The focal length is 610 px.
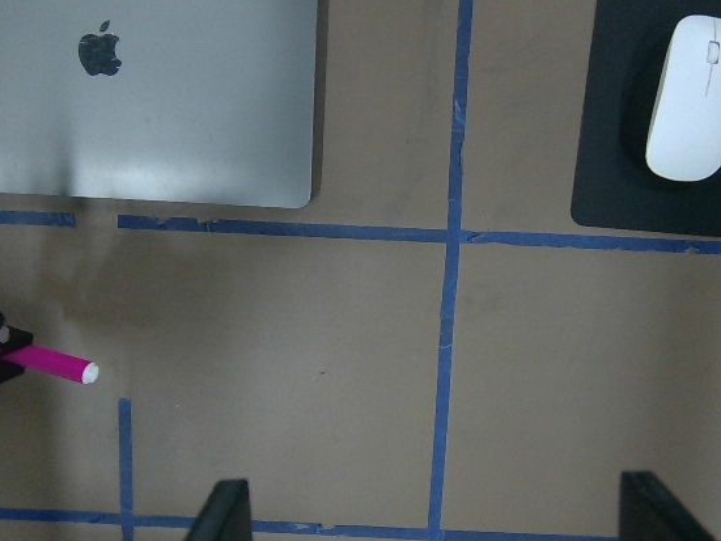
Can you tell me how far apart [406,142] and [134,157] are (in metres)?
0.197

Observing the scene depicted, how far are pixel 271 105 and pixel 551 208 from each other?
21.6 cm

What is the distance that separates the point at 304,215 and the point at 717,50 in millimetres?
307

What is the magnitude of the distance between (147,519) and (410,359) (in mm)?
250

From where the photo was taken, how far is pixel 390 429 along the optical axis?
47.5 centimetres

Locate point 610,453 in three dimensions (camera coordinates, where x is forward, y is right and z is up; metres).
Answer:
(0.469, 0.196, -0.144)

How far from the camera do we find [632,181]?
0.436 metres

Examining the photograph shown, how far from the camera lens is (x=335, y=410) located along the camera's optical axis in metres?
0.475

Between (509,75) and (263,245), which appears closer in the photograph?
(509,75)

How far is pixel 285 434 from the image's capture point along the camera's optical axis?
48.1 cm

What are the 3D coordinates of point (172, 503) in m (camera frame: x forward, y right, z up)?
(0.495, -0.151, -0.187)

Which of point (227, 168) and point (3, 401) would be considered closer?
point (227, 168)

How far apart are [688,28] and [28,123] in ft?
1.530

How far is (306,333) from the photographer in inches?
18.38

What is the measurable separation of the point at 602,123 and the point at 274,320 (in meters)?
0.282

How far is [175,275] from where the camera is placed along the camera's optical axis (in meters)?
0.466

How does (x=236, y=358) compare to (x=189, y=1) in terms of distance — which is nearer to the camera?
(x=189, y=1)

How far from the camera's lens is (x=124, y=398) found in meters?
0.483

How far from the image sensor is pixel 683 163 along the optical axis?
416 mm

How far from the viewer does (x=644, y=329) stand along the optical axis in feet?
1.486

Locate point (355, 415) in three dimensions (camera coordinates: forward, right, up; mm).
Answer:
(475, -4, -113)
